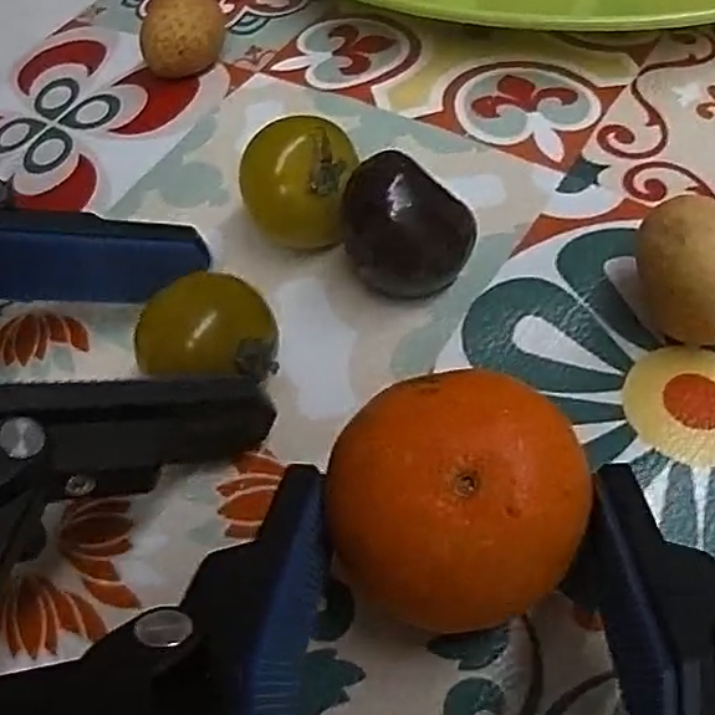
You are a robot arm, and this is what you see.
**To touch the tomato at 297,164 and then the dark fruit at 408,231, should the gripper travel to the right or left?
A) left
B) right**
B

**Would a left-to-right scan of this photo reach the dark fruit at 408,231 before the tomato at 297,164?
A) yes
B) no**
B

